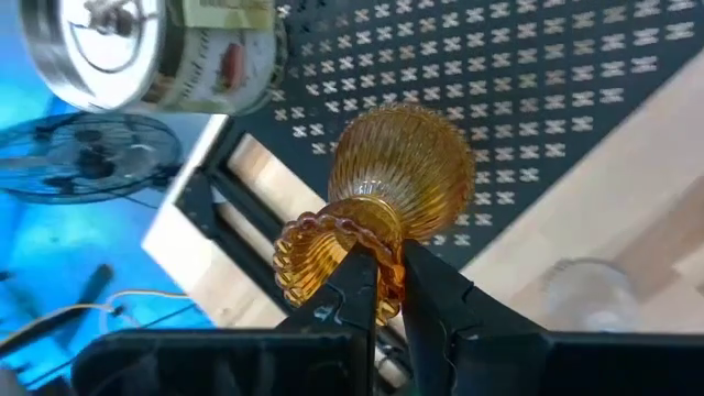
> Distance from point (120, 233) to the tabletop located at (649, 198) in inches? No need to be exact.
83 inches
> Is the black perforated rack located at (528, 99) farther from the camera than the silver tin located at (154, 50), or is it the other way around?
The black perforated rack
> Distance of point (235, 281) from the lens in inches? No need to be exact.
17 inches
